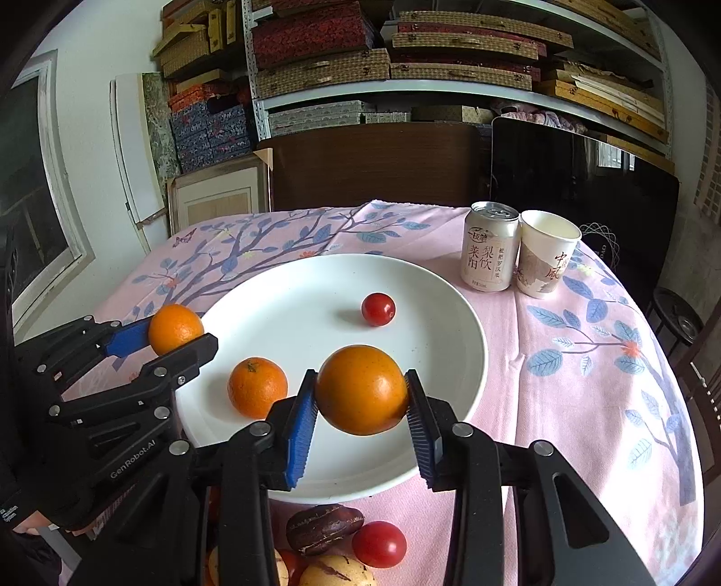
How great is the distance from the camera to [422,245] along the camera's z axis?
0.38 m

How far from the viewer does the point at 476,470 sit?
0.06m

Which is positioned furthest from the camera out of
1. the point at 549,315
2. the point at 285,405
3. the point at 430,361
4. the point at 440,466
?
the point at 549,315

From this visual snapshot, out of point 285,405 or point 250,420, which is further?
point 250,420

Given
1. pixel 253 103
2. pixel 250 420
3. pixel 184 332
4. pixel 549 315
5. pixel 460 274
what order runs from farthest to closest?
pixel 253 103 → pixel 460 274 → pixel 549 315 → pixel 250 420 → pixel 184 332

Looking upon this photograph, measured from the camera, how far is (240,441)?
0.07 m

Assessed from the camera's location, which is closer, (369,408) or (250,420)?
(369,408)

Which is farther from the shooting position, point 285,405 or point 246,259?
point 246,259

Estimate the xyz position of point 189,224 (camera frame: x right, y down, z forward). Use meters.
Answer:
(-0.867, -0.415, 1.152)

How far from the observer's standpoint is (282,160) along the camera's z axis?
1001 millimetres

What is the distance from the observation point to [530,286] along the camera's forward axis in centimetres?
26.8

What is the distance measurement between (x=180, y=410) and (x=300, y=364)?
0.11 m

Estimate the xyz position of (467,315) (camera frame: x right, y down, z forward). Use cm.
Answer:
(8.7, 0.7, 22.0)

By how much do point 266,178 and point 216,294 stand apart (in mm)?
863

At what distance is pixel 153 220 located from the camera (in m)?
1.11

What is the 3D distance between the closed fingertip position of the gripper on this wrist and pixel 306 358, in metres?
0.12

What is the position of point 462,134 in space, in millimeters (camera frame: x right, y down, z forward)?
(355, -619, 805)

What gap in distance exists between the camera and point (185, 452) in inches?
2.36

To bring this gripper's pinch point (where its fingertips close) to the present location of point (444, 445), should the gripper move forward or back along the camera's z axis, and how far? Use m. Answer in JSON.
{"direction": "back", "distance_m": 0.056}

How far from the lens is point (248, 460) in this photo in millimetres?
61

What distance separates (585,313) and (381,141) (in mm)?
919

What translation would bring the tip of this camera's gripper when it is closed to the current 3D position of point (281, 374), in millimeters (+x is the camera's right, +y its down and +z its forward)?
(-59, 11, 58)

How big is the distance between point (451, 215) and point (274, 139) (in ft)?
2.98

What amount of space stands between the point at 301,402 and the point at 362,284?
0.21 metres

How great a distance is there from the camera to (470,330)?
20.9 centimetres

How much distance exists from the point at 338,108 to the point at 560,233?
1.00m

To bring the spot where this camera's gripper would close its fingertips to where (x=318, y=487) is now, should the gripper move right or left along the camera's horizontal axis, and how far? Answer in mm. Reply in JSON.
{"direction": "left", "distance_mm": 26}
